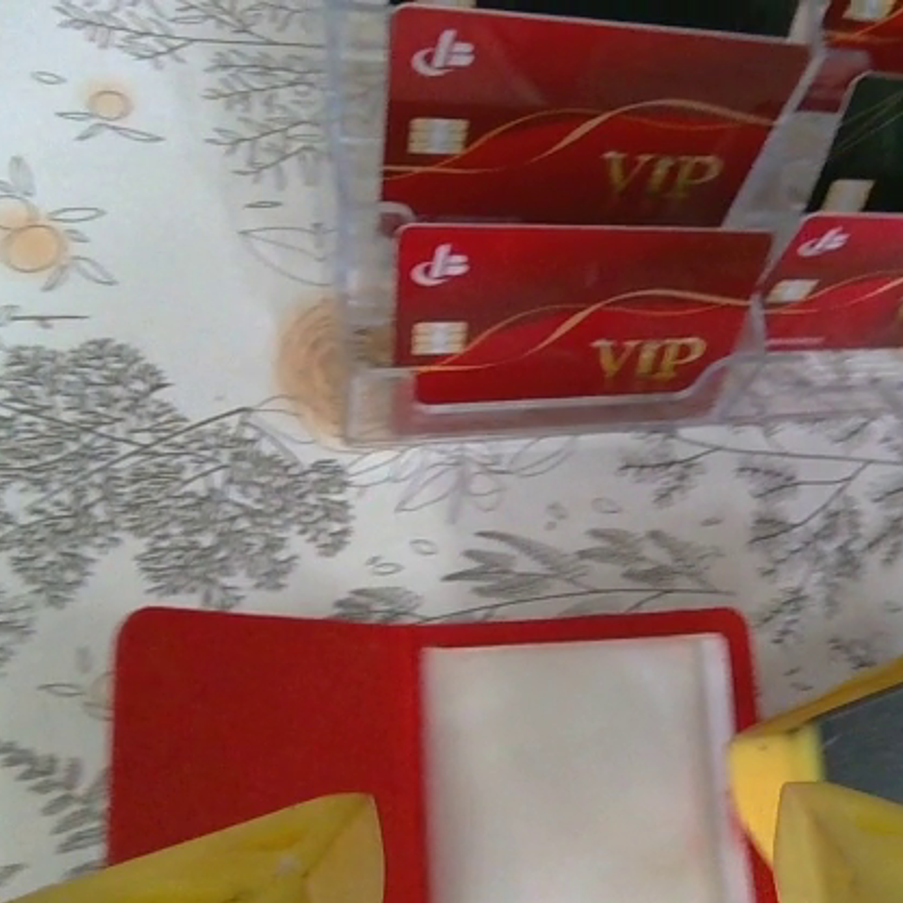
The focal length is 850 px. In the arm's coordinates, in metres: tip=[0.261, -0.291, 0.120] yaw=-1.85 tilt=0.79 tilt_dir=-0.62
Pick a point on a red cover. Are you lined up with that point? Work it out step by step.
Red cover: at (245, 715)
Spot straight below the gripper: (431, 798)
Gap right in the picture ≈ -0.040 m
Gap up in the picture ≈ 0.018 m
Picture right, in the arm's axes = (cos(yaw), sin(yaw)) = (cos(-1.85), sin(-1.85)) = (-0.276, -0.961)
Picture up, in the arm's axes = (-sin(yaw), cos(yaw)) = (0.961, -0.276)
Move = gap right × picture right + gap up × picture up = -0.040 × (-0.276, -0.961) + 0.018 × (0.961, -0.276) = (0.028, 0.033) m
New position = tip + move = (0.261, -0.291) + (0.028, 0.033) = (0.289, -0.258) m
Length of the move = √(0.028² + 0.033²) = 0.043 m
Lined up (within 0.02 m)? 0.043 ≥ 0.02, so no
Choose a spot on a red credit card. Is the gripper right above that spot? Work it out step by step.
Red credit card: at (525, 118)
Spot straight below the gripper: (431, 798)
Gap right in the picture ≈ 0.005 m
Gap up in the picture ≈ 0.132 m
Picture right, in the arm's axes = (cos(yaw), sin(yaw)) = (cos(-1.85), sin(-1.85)) = (-0.276, -0.961)
Picture up, in the arm's axes = (-sin(yaw), cos(yaw)) = (0.961, -0.276)
Move = gap right × picture right + gap up × picture up = 0.005 × (-0.276, -0.961) + 0.132 × (0.961, -0.276) = (0.125, -0.041) m
New position = tip + move = (0.261, -0.291) + (0.125, -0.041) = (0.386, -0.332) m
Length of the move = √(0.125² + (-0.041)²) = 0.132 m
Lined up (within 0.02 m)? 0.132 ≥ 0.02, so no
